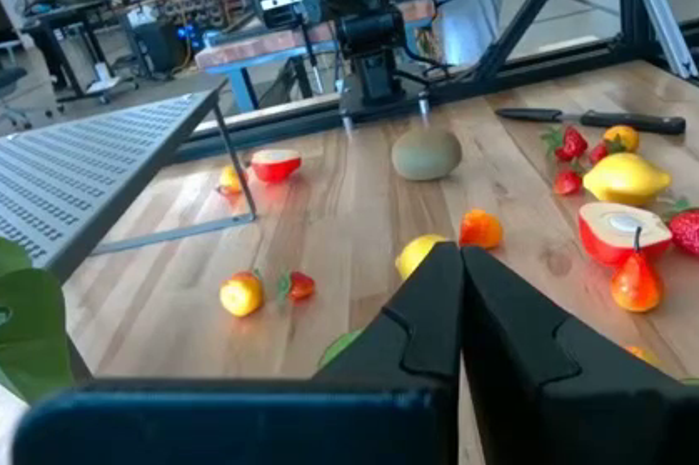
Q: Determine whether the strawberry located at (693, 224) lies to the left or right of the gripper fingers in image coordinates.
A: right
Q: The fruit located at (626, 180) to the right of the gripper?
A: yes
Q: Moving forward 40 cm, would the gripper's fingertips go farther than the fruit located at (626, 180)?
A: yes
